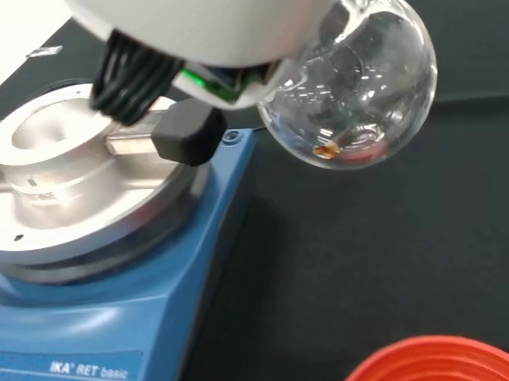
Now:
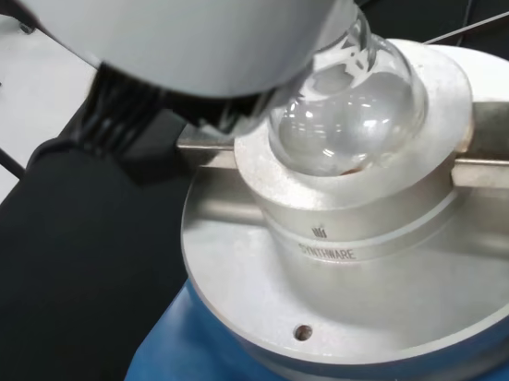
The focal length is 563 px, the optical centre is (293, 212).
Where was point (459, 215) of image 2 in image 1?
[119, 173]
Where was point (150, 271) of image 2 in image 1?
out of view
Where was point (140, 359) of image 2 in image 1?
out of view
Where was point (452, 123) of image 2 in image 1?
[105, 120]
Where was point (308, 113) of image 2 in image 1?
[21, 115]
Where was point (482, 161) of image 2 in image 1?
[116, 138]
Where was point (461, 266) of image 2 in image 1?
[113, 195]
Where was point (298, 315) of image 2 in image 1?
[20, 231]
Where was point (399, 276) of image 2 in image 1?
[81, 205]
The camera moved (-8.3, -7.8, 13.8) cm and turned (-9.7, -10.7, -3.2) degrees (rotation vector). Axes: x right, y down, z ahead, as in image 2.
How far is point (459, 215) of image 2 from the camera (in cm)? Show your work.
Same point in image 1: (119, 173)
Lens distortion: small
With the camera's turn undone = (119, 173) rotated by (9.7, 10.7, 3.2) degrees = (231, 72)
Shift in x = 231 - 459 = -228 px
Pixels from centre = 231 - 293 = -62 px
Depth = (focal length * move right - pixels from centre * move ahead) / shift = (563 * (-8.3) - (-62) * 13.8) / (-228) = (-4672.9 - (-855.6)) / (-228) = -3817.3 / (-228) = 16.7 cm
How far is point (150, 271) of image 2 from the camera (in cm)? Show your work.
Same point in image 1: out of view, so can't triangulate
Estimated depth ≈ 30.9 cm
